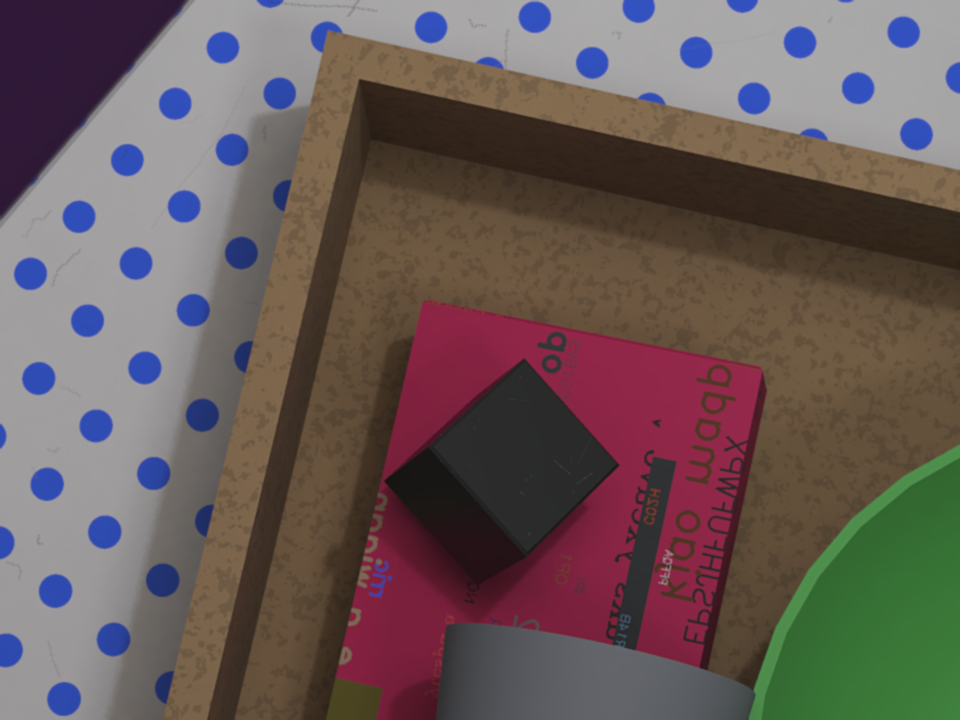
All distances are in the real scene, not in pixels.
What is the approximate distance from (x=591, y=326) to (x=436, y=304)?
0.188 ft

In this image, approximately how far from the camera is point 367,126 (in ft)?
2.155

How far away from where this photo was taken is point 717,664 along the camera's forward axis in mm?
659

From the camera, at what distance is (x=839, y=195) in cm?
61.4

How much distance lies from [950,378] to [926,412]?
12 millimetres

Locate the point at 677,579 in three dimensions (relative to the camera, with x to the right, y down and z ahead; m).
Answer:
(0.050, 0.056, 0.612)

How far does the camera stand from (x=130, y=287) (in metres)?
0.674

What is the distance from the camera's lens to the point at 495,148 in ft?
2.136

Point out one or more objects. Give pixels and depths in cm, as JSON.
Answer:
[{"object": "cube", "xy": [502, 473], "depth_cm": 57.6}]

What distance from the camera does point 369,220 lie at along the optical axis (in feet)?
2.211

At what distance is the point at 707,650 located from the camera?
62.7cm

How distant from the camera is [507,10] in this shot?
0.685 m

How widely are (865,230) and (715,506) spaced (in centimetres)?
9.2

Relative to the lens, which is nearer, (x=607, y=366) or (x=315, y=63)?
(x=607, y=366)

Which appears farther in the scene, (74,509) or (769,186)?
(74,509)

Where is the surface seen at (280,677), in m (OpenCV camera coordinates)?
(-0.055, 0.087, 0.658)
